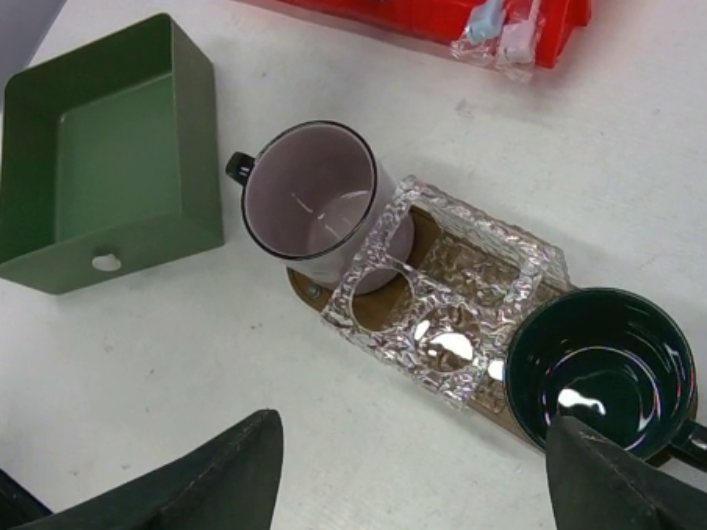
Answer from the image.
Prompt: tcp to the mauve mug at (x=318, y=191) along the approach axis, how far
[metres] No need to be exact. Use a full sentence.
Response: To be level with the mauve mug at (x=318, y=191), the gripper must still advance 0.28 metres.

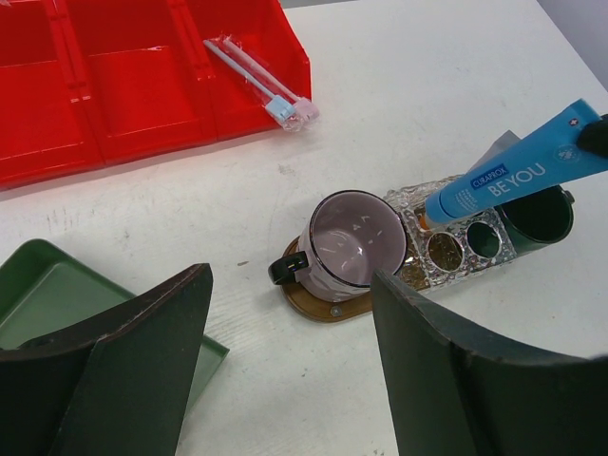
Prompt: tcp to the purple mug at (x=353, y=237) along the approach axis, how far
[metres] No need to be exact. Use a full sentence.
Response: To be level with the purple mug at (x=353, y=237), the gripper must still advance 0.17 metres.

